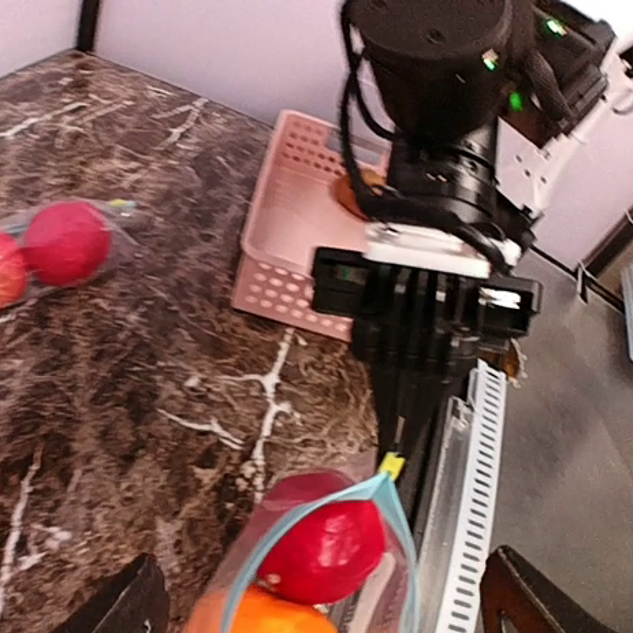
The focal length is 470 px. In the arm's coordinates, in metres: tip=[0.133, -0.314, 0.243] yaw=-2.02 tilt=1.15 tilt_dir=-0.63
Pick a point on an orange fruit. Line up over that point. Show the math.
Orange fruit: pixel (270, 625)
Spot straight below the gripper: (227, 616)
Error right in the image: about 0.020 m
Error up in the image: about -0.003 m
Image right, in the arm's axes = (cos(yaw), sin(yaw)) = (cos(-2.02), sin(-2.02)) = (-0.434, -0.901)
Image up, in the arm's axes = (-sin(yaw), cos(yaw)) = (0.901, -0.434)
Move = error right * image right + error up * image up = 0.020 * (-0.434, -0.901) + (-0.003) * (0.901, -0.434) = (-0.011, -0.017) m
Target = tip + move = (0.133, -0.314) + (-0.011, -0.017) = (0.122, -0.331) m
Length of the move = sqrt((-0.011)^2 + (-0.017)^2) = 0.02025 m
Lined up before moving (within 0.02 m)? 0.02025 >= 0.02, so no
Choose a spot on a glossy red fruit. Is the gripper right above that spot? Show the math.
Glossy red fruit: pixel (67, 239)
Spot straight below the gripper: (227, 616)
Error right in the image: about -0.148 m
Error up in the image: about 0.247 m
Image right, in the arm's axes = (cos(yaw), sin(yaw)) = (cos(-2.02), sin(-2.02)) = (-0.434, -0.901)
Image up, in the arm's axes = (-sin(yaw), cos(yaw)) = (0.901, -0.434)
Move = error right * image right + error up * image up = -0.148 * (-0.434, -0.901) + 0.247 * (0.901, -0.434) = (0.287, 0.026) m
Target = tip + move = (0.133, -0.314) + (0.287, 0.026) = (0.420, -0.288) m
Length of the move = sqrt(0.287^2 + 0.026^2) = 0.288 m
Lined up (within 0.02 m)? 0.288 >= 0.02, so no
